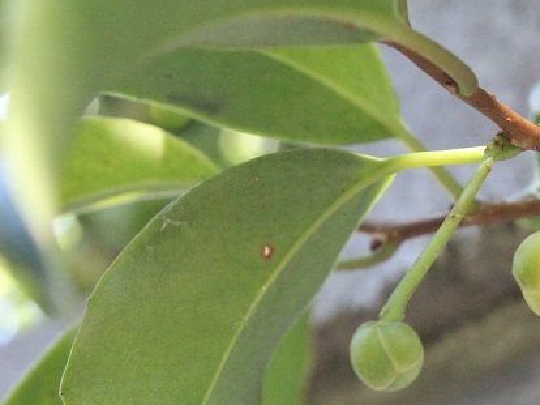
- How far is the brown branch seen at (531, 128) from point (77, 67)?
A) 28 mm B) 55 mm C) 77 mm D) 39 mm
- B)
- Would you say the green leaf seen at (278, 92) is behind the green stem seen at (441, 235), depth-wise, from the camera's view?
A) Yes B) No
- A)
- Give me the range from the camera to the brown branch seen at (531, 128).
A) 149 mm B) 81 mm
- A)
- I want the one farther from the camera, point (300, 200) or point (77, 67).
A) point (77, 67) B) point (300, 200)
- B)
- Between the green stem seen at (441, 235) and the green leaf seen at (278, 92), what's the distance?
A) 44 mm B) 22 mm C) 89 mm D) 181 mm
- A)
